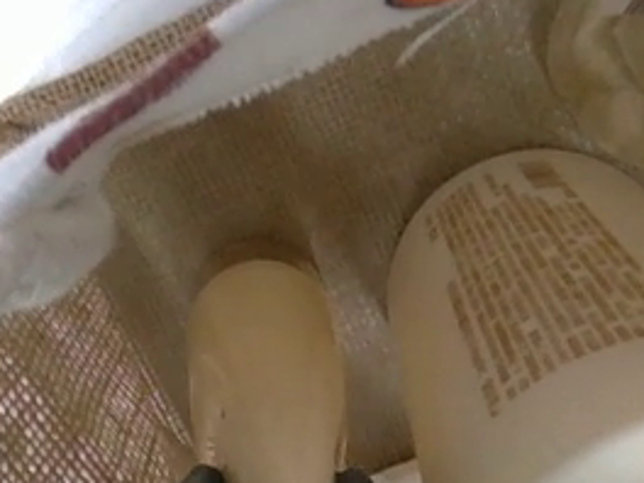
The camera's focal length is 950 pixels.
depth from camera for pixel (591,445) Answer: 109 mm
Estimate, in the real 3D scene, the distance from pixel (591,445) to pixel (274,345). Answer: 62 mm
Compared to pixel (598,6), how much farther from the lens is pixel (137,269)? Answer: 36 mm
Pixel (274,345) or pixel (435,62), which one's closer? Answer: pixel (274,345)
